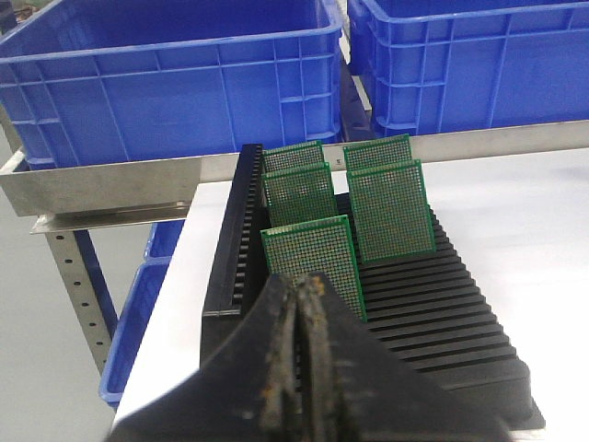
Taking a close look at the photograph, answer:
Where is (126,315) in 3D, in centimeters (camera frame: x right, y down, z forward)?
(-33.3, 22.7, 89.8)

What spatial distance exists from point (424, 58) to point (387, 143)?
17.9 cm

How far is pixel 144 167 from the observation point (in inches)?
22.94

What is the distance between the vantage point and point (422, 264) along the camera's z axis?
353 millimetres

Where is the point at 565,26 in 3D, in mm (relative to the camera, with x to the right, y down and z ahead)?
(306, -197, 515)

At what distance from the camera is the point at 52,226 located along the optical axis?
637 millimetres

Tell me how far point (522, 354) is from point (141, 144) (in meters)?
0.475

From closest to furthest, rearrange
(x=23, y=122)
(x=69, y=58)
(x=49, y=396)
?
(x=69, y=58) → (x=23, y=122) → (x=49, y=396)

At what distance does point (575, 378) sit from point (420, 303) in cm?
10.4

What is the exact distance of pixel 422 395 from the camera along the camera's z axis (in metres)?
0.065

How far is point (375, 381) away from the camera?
6.9 cm

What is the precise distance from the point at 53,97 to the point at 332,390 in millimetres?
561

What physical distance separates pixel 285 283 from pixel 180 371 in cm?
24.1

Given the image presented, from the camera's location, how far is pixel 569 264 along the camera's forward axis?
389 mm

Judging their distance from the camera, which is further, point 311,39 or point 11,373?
point 11,373

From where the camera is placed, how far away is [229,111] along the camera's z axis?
55.6 cm

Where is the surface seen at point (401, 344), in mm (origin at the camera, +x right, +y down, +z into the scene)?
(67, 91, 286)

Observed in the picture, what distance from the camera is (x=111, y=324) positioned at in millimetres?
895

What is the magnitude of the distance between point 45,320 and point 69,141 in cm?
118.3

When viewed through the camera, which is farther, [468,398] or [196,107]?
[196,107]

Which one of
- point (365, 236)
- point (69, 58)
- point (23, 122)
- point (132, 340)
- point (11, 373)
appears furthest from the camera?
point (11, 373)

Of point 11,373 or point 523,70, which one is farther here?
point 11,373

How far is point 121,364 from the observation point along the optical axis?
2.768 ft
